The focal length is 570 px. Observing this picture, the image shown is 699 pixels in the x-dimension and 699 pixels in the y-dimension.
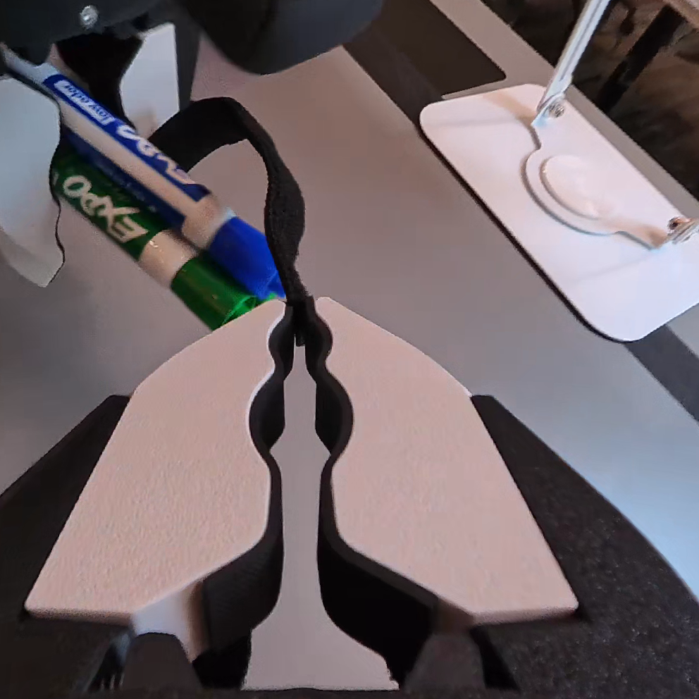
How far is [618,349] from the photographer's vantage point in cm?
37.3

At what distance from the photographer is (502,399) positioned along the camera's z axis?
0.32 metres

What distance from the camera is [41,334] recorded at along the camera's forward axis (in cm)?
25.2

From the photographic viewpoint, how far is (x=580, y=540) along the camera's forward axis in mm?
75

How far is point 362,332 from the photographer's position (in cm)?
11.2

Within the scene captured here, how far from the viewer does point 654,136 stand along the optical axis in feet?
6.91

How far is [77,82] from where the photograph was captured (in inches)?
7.63

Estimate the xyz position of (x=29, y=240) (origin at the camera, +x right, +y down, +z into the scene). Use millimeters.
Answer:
(-111, -38, 185)

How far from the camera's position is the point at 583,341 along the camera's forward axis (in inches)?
14.45

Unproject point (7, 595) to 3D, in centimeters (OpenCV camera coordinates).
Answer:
(-4.0, 2.8, 6.2)

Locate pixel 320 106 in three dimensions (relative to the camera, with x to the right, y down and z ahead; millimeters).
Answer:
(-24, -175, 402)

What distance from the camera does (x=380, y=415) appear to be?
9.3cm
